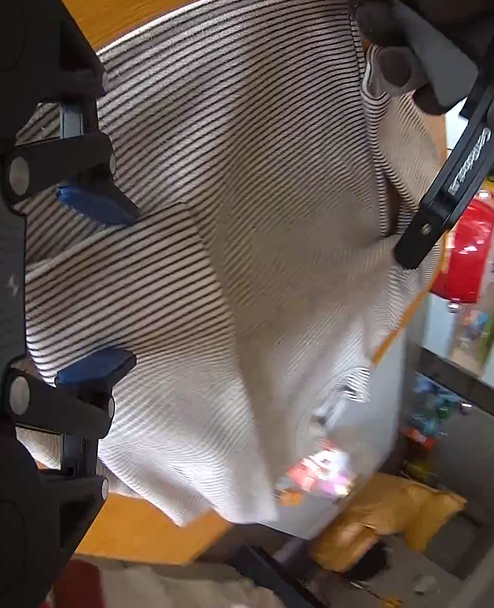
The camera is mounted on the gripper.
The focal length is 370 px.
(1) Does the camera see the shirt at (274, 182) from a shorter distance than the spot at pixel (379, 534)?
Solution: yes
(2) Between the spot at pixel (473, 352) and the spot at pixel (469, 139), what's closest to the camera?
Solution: the spot at pixel (469, 139)
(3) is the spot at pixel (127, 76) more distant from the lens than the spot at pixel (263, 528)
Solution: no
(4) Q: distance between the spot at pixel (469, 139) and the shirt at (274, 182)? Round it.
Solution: 4 inches
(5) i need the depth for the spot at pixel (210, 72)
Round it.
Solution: 6 inches
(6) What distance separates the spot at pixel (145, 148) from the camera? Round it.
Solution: 5 inches
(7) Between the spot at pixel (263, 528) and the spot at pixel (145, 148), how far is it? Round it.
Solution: 101 inches
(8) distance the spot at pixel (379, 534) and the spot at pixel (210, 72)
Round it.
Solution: 112 inches
